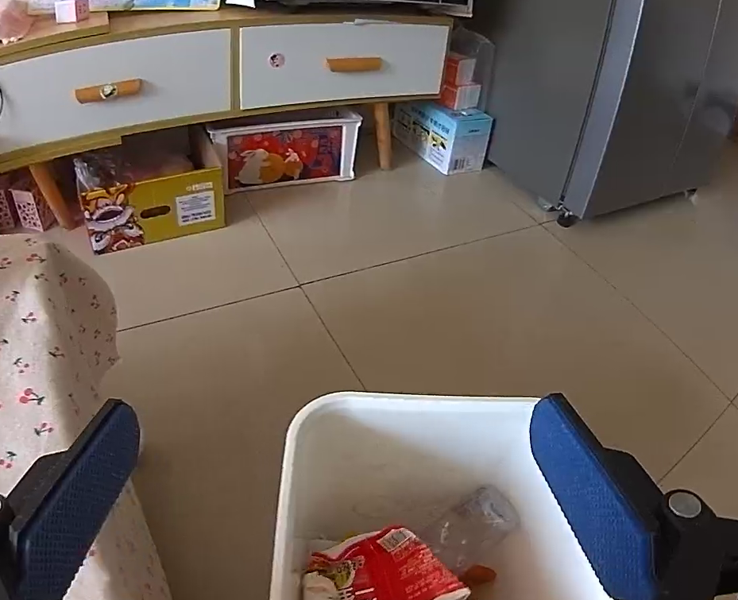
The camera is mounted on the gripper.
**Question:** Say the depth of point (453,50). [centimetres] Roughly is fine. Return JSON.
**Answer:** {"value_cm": 108}

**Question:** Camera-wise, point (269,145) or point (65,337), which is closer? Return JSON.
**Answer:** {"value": "point (65,337)"}

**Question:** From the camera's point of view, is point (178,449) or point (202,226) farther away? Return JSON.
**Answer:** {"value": "point (202,226)"}

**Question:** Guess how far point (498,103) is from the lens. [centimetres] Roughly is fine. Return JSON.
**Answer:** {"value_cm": 112}

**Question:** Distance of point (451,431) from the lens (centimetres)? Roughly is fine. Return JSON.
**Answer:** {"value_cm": 36}

